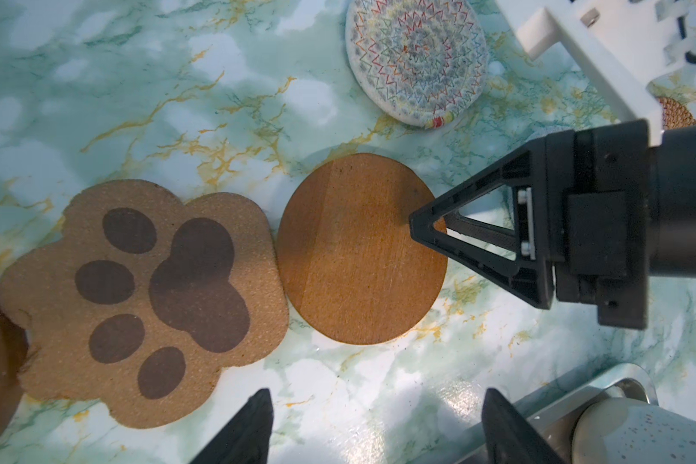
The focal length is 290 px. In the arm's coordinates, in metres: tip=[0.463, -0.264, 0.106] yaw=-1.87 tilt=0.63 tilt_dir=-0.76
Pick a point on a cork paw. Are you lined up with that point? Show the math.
Cork paw: at (148, 302)
Where the gripper would land if it went straight down: (327, 340)
Error right in the image ≈ -0.095 m
Error up in the image ≈ 0.026 m
Image right, in the arm's axes = (cos(yaw), sin(yaw)) = (cos(-1.87), sin(-1.87)) = (-0.295, -0.956)
Image up, in the arm's axes = (-sin(yaw), cos(yaw)) = (0.956, -0.295)
Move = error right × image right + error up × image up = -0.095 × (-0.295, -0.956) + 0.026 × (0.956, -0.295) = (0.053, 0.083) m
New position = tip + move = (0.463, -0.264) + (0.053, 0.083) = (0.516, -0.181) m
Length of the move = √(0.053² + 0.083²) = 0.098 m
Lined up (within 0.02 m)? 0.098 ≥ 0.02, so no
